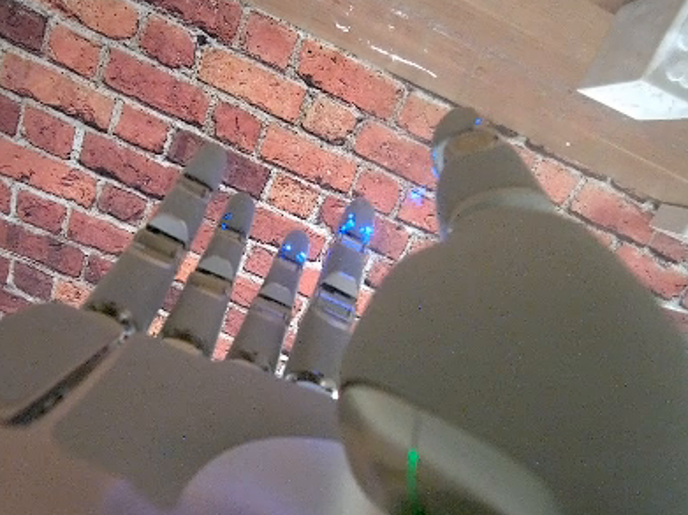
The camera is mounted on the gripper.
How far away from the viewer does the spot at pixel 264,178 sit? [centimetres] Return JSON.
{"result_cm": 70.6}
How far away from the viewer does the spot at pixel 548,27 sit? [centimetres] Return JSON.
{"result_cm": 35.8}
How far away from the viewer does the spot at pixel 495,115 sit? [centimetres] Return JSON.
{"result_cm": 71.3}
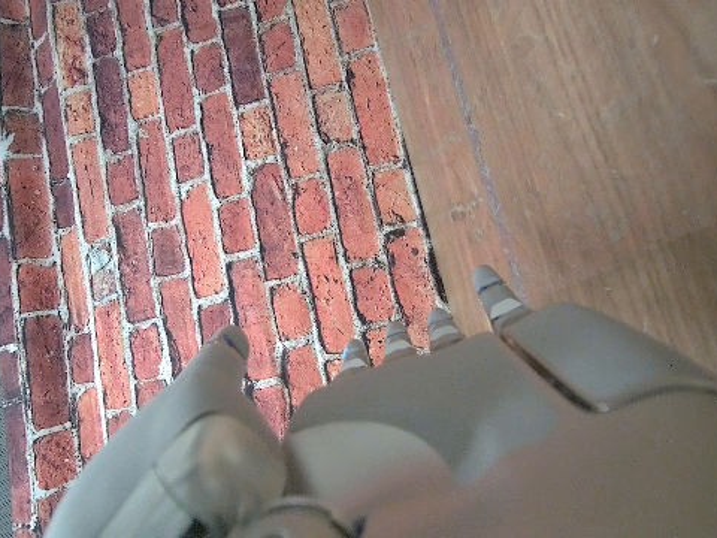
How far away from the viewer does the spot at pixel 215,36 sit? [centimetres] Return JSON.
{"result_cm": 61.9}
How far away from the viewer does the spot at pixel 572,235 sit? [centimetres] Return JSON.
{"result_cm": 17.8}
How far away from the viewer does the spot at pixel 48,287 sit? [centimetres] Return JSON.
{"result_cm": 60.3}
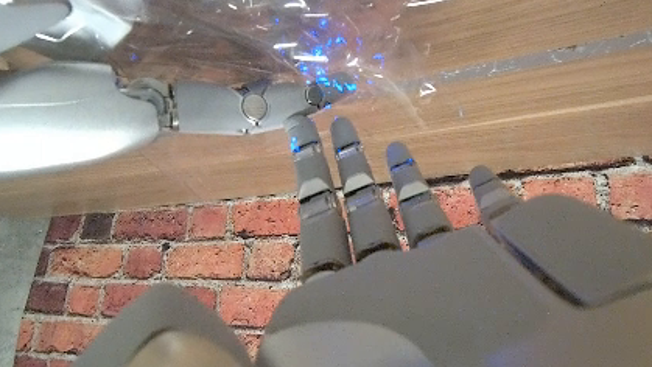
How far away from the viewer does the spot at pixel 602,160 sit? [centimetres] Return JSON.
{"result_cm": 44.2}
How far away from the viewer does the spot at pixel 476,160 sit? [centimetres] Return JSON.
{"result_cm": 45.0}
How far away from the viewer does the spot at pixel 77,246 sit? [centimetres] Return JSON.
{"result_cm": 77.2}
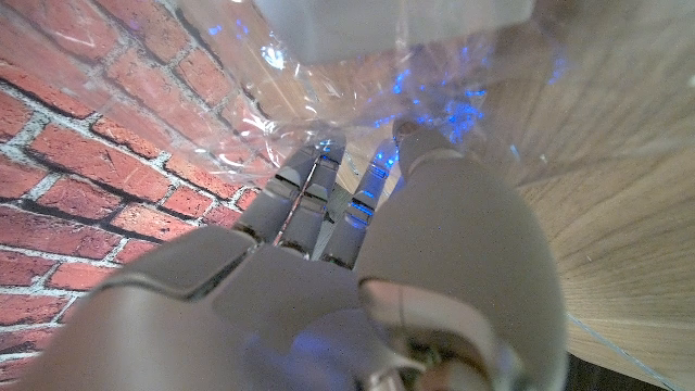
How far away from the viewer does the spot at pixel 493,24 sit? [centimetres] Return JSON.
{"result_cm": 8.9}
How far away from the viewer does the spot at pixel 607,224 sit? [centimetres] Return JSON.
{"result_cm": 13.0}
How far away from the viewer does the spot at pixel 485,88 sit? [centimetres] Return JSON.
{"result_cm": 11.1}
